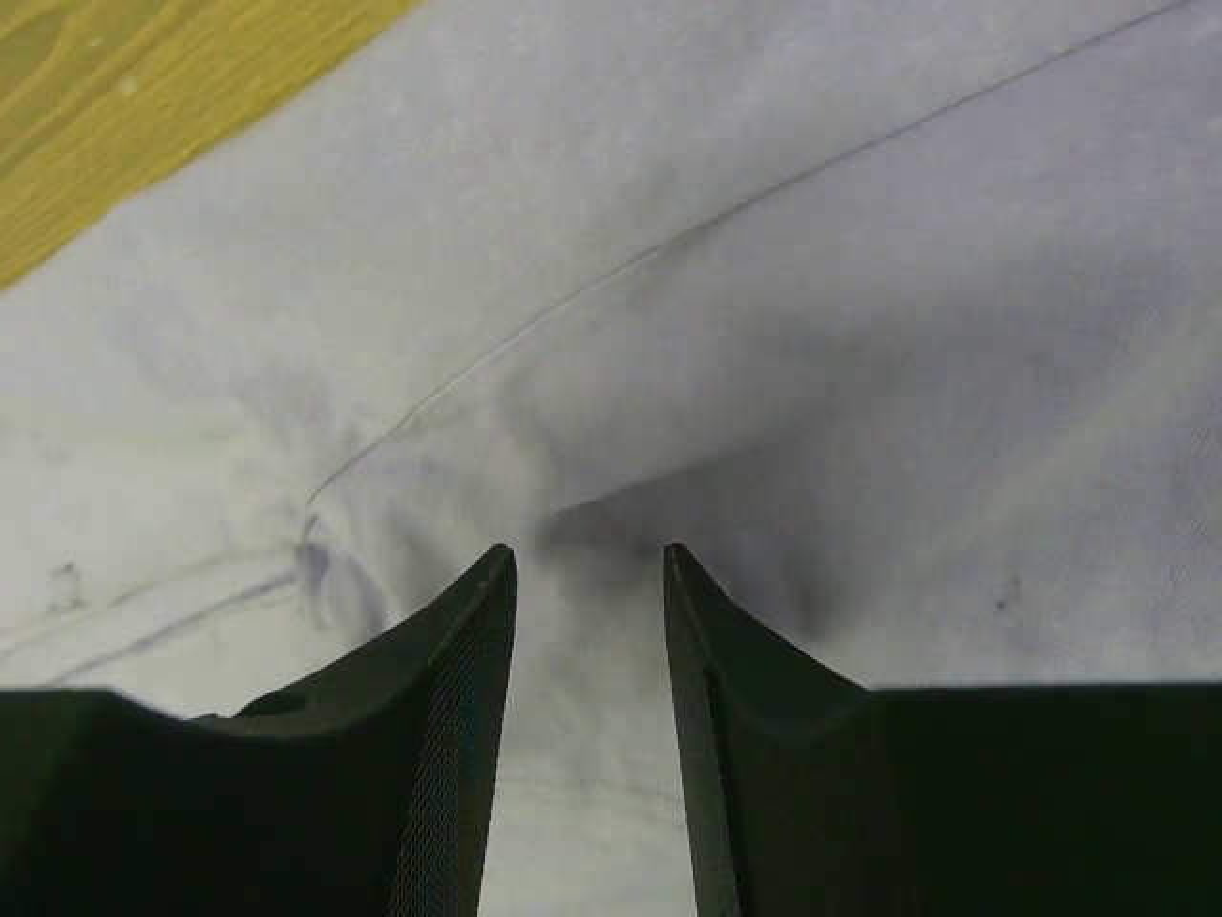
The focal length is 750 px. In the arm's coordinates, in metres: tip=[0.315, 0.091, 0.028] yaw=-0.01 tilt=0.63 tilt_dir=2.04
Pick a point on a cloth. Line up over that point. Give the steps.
Cloth: at (764, 344)
Spot straight below the gripper: (608, 534)
Offset right in the image: about 0.033 m
Offset up in the image: about 0.043 m
Image right, in the arm's axes = (cos(yaw), sin(yaw)) = (cos(-0.01), sin(-0.01)) = (1.000, -0.010)
Image up, in the arm's axes = (-sin(yaw), cos(yaw)) = (0.010, 1.000)
Move = offset right * image right + offset up * image up = 0.033 * (1.000, -0.010) + 0.043 * (0.010, 1.000) = (0.033, 0.043) m
New position = tip + move = (0.315, 0.091) + (0.033, 0.043) = (0.348, 0.134) m
Length of the move = sqrt(0.033^2 + 0.043^2) = 0.054 m
Lined up before moving (within 0.02 m)? 0.054 >= 0.02, so no
